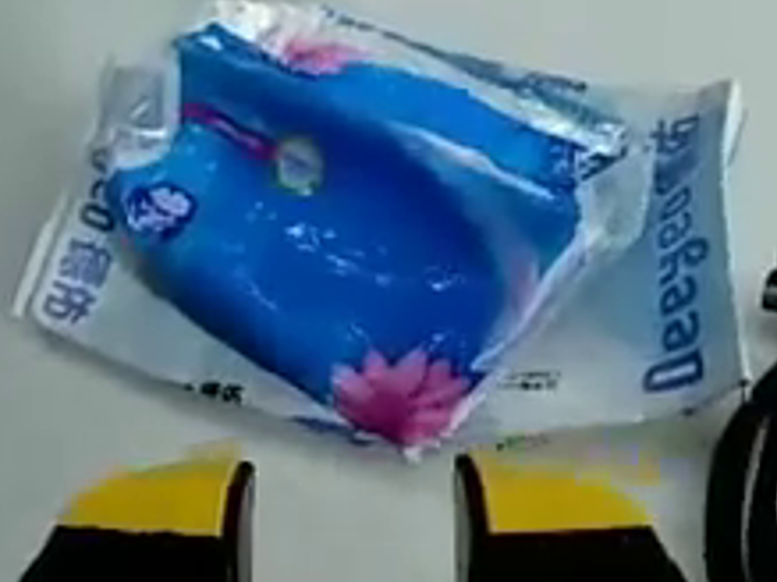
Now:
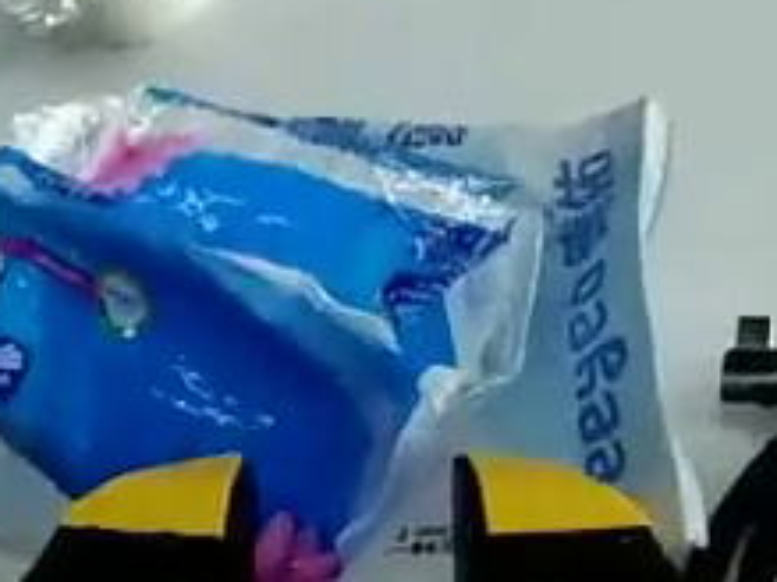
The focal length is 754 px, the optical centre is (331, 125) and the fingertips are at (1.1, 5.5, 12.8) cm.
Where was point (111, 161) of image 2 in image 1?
[292, 54]
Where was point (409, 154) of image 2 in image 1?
[544, 93]
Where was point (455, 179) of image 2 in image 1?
[582, 115]
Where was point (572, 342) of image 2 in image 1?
[661, 242]
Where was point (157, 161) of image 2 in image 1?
[332, 62]
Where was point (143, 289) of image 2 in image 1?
[322, 156]
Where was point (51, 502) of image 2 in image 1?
[186, 341]
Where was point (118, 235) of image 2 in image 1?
[316, 106]
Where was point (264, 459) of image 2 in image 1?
[404, 311]
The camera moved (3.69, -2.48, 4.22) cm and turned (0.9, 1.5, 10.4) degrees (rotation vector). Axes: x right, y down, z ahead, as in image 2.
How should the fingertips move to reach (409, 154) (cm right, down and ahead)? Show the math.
Match in image 1: (544, 93)
Lens distortion: small
Corrected for the turn = (544, 93) rotated by (-0.9, -1.5, -10.4) degrees = (515, 69)
Parallax in x = 515 - 409 = 106 px
Pixels from centre = 515 - 331 = 184 px
Depth = (focal length × move right - pixels from centre × move ahead) / parallax = (754 × 3.69 - 184 × 4.22) / 106 = (2782.26 - 776.48) / 106 = 2005.78 / 106 = 18.9 cm
Right of the camera = (x - centre x) × depth / focal length = (409 - 331) × 18.9 / 754 = 2.0 cm
Down from the camera = (y - centre y) × depth / focal length = (154 - 125) × 18.9 / 754 = 0.7 cm
From the fingertips = (right, down, depth) - fingertips = (2.0, 0.7, 18.9) - (1.1, 5.5, 12.8) = (0.9, -4.8, 6.1) cm
Between the fingers? no
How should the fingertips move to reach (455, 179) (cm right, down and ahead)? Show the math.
Match in image 1: (582, 115)
Lens distortion: too large to triangulate
Depth by eye ≈ 17.4 cm
Right of the camera = (x - centre x) × depth / focal length = (455 - 331) × 17.4 / 754 = 2.9 cm
Down from the camera = (y - centre y) × depth / focal length = (179 - 125) × 17.4 / 754 = 1.2 cm
From the fingertips = (right, down, depth) - fingertips = (2.9, 1.2, 17.4) - (1.1, 5.5, 12.8) = (1.8, -4.3, 4.6) cm
Between the fingers? no
